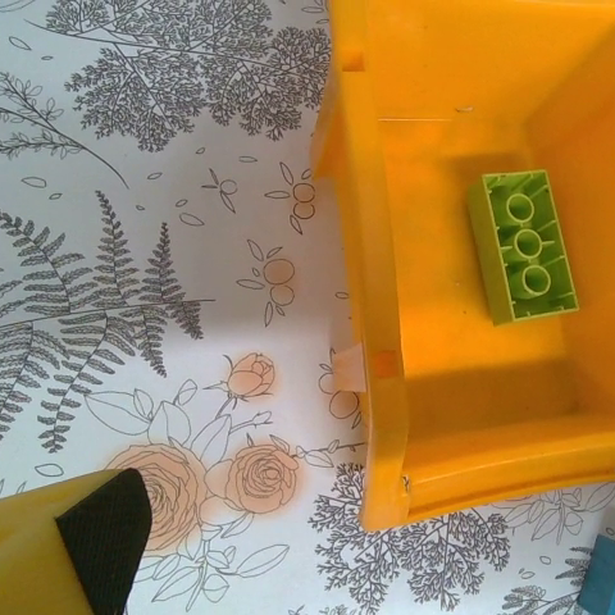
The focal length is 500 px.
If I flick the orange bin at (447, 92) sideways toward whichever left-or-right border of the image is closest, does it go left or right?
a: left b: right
b
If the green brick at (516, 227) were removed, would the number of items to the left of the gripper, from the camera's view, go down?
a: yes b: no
b
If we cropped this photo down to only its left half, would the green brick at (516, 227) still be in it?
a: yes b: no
b
